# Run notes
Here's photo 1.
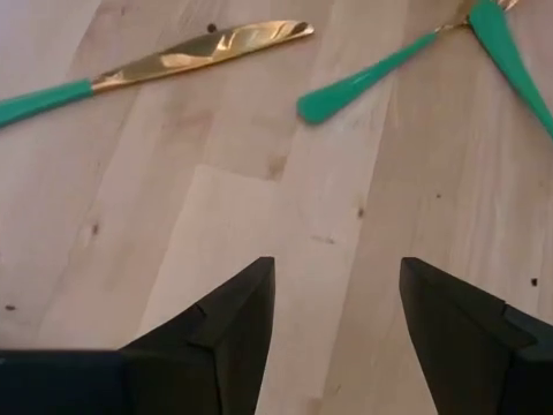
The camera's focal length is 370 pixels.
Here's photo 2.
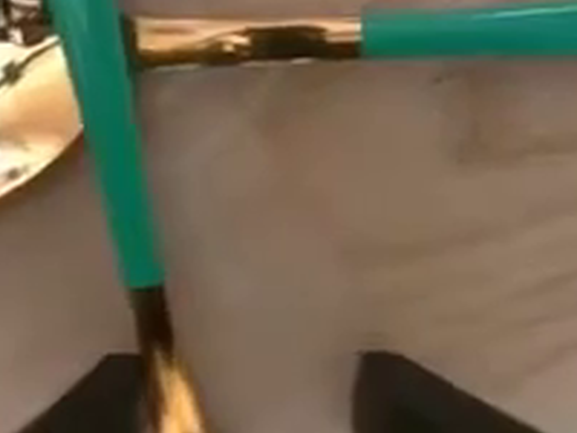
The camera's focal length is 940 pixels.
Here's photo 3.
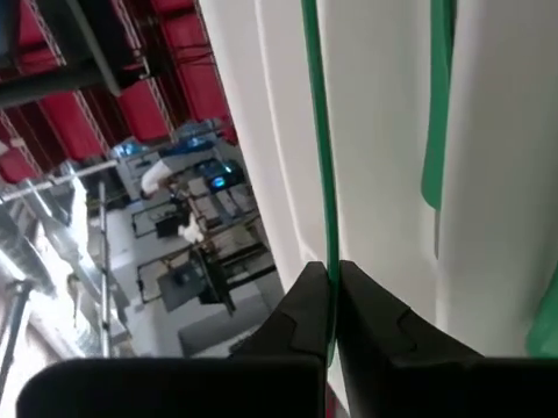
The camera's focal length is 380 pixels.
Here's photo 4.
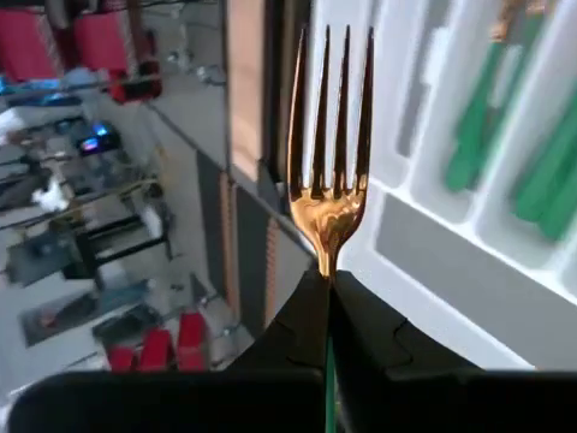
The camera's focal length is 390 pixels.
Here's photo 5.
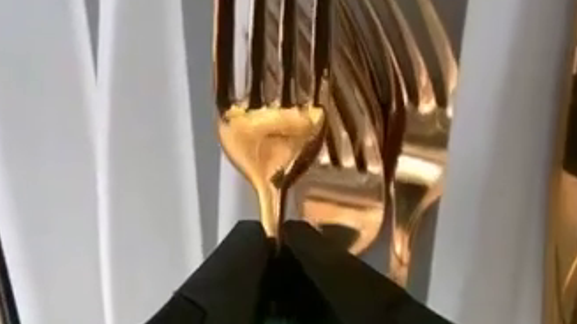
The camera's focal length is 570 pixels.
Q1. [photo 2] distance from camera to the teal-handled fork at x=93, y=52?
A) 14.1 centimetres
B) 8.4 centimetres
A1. B

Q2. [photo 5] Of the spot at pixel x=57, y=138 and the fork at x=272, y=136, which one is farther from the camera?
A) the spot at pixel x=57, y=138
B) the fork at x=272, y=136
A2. A

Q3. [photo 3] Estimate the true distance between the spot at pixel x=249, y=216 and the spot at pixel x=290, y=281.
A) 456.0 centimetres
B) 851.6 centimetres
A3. A

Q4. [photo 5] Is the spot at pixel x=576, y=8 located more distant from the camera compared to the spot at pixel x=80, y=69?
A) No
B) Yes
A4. A

